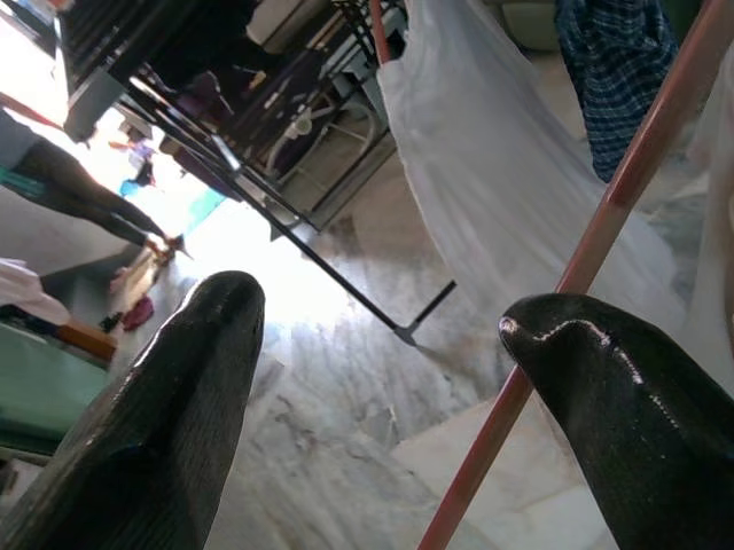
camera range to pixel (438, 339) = 1096 mm
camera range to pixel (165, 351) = 67 mm
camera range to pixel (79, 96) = 381 mm
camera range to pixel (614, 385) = 69 mm
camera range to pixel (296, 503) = 1092 mm
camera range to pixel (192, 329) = 73 mm
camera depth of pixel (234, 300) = 85 mm
